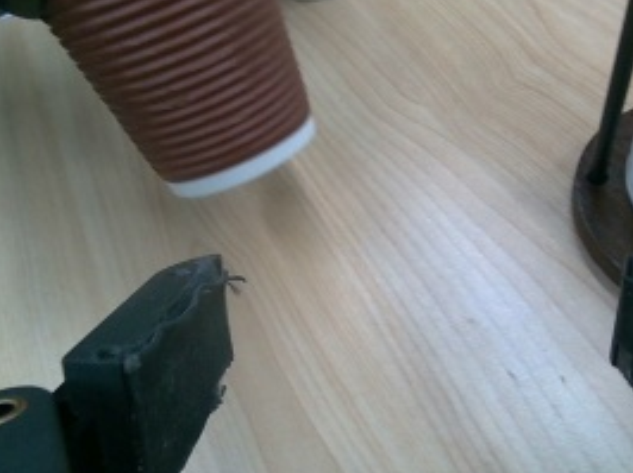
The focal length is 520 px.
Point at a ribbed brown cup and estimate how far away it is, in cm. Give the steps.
Pixel: (174, 41)
Edges: (94, 82), (284, 26)
Size in the image = sqrt((284 - 94)^2 + (82 - 26)^2) = 198 px
Physical size: about 6.1 cm
Depth = focal length * physical size / size in the image = 520 * 6.1 / 198 = 16.0 cm
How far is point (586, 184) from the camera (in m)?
0.21
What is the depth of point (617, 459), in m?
0.17
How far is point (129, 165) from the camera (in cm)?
27.4
